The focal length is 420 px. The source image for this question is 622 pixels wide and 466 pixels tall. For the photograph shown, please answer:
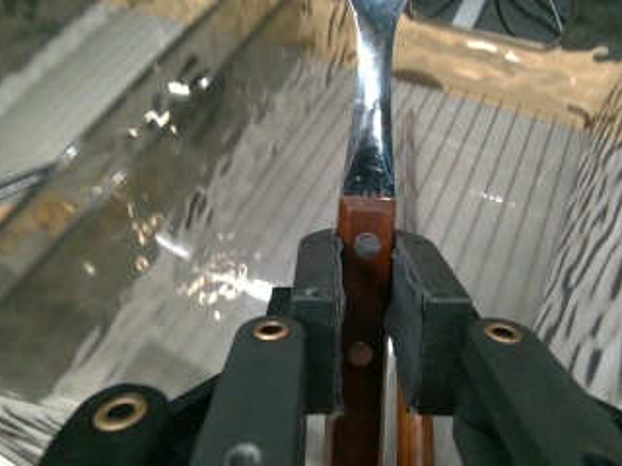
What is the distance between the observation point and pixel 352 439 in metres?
0.087

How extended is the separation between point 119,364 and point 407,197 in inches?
6.09

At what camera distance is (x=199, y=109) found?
0.168 meters

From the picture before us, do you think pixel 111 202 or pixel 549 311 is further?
pixel 549 311

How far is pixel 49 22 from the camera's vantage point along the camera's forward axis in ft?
0.933

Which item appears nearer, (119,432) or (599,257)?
(119,432)

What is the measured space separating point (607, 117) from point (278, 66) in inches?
6.45

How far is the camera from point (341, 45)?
0.256 meters

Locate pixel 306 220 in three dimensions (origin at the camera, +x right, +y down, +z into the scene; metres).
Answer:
(-0.002, -0.006, 0.211)

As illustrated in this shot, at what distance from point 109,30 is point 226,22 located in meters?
0.164

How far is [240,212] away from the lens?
0.215 metres

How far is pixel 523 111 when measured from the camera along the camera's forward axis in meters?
0.240

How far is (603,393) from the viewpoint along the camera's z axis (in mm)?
106

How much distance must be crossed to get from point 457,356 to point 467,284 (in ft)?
0.420

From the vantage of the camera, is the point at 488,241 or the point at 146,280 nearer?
the point at 146,280

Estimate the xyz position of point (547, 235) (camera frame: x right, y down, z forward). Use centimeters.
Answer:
(11.4, 0.1, 20.1)

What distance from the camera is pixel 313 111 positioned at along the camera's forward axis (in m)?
0.250

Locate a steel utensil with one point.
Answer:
(370,127)
